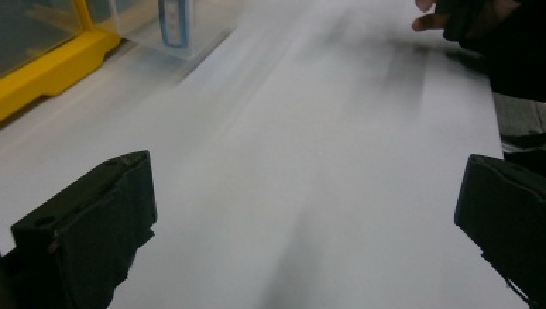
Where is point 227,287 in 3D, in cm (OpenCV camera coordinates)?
(-2.5, 7.3, 17.0)

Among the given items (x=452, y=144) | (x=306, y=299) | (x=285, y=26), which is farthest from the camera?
(x=285, y=26)

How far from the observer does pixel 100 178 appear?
71 millimetres

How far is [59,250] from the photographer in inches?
2.17

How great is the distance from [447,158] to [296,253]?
165 millimetres

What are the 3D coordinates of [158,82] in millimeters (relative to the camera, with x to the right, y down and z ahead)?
(-101, -64, 271)

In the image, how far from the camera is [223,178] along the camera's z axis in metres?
0.22

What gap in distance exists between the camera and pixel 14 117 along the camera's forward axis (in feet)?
0.73

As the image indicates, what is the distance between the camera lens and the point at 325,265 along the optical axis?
0.608 ft

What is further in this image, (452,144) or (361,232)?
(452,144)

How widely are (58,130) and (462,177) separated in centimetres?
31.4

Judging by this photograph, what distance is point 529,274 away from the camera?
0.07m

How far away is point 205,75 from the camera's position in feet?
0.94

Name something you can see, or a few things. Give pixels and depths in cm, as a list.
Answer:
- drawer (178,16): 22.9 cm

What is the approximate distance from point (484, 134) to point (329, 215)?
7.58 inches

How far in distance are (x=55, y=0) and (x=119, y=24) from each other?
0.04 metres

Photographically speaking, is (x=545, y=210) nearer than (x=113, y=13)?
Yes

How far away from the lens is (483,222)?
80 millimetres
